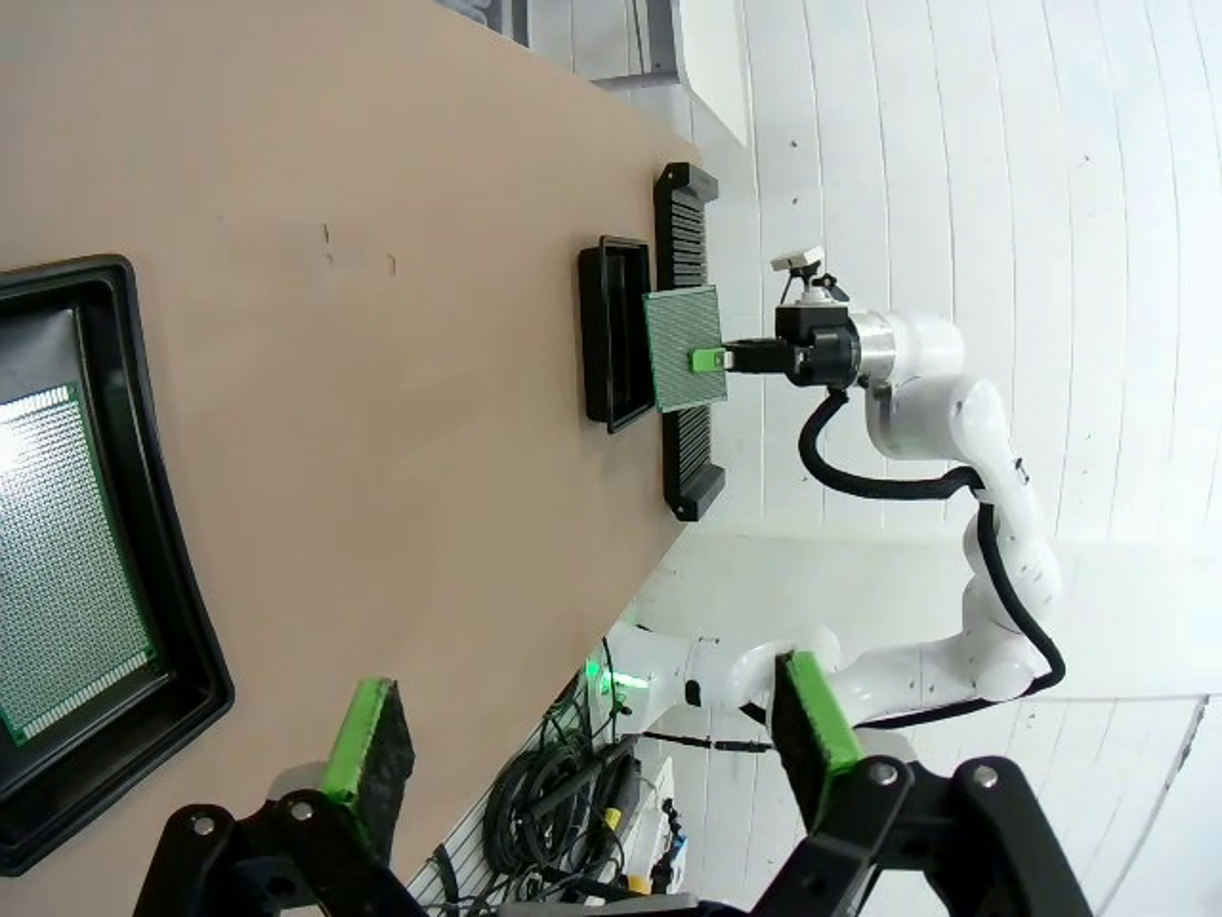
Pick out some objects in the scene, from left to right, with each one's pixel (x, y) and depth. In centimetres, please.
black plastic tray: [75, 323]; 20.1 cm
black plastic tray: [615, 276]; 70.0 cm
black slotted rack: [682, 191]; 85.4 cm

